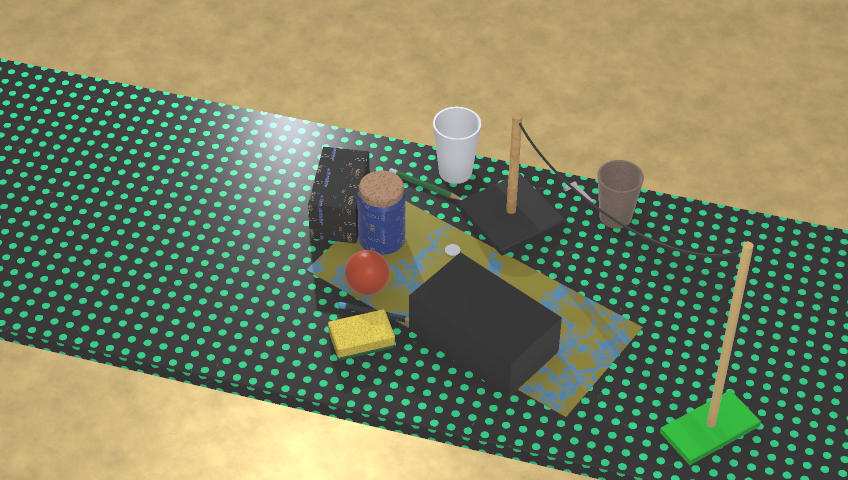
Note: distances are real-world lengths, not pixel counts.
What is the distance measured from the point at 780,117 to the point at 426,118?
30.24 inches

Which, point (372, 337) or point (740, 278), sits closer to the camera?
point (740, 278)

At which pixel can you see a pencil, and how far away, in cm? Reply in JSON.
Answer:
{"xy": [425, 184], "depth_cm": 281.0}

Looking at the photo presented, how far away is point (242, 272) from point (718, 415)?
2.417 feet

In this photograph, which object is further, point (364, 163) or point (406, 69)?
point (406, 69)

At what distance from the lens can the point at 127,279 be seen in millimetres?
2679

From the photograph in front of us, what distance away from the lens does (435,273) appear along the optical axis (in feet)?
8.49

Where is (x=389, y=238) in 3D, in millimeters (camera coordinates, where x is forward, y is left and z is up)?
(2685, 52, 2)

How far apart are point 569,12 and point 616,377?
1.72 meters

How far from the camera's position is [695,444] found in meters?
2.46

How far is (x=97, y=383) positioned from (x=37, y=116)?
2.124 ft

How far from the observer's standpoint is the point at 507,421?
8.216ft

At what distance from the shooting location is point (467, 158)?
9.129 feet

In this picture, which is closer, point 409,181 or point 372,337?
point 372,337

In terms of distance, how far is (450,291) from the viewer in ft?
8.41

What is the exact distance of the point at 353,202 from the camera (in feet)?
8.81

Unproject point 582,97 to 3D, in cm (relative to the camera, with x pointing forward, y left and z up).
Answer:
(392.4, -34.7, 31.2)

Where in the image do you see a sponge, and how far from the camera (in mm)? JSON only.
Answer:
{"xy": [361, 334], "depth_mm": 2575}

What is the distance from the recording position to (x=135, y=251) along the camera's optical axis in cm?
271.8
